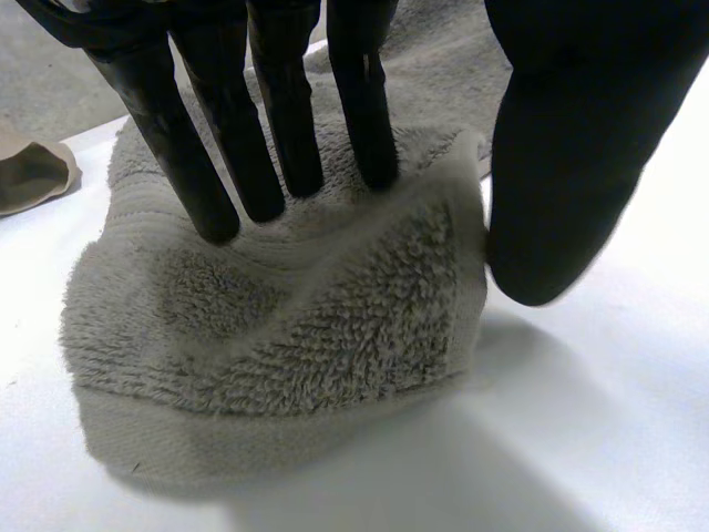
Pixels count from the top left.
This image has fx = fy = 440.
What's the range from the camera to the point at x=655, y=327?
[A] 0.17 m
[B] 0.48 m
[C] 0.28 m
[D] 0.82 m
[A] 0.17 m
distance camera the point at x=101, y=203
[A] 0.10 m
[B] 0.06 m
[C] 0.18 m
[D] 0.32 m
[D] 0.32 m
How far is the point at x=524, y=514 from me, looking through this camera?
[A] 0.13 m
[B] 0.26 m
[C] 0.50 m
[A] 0.13 m
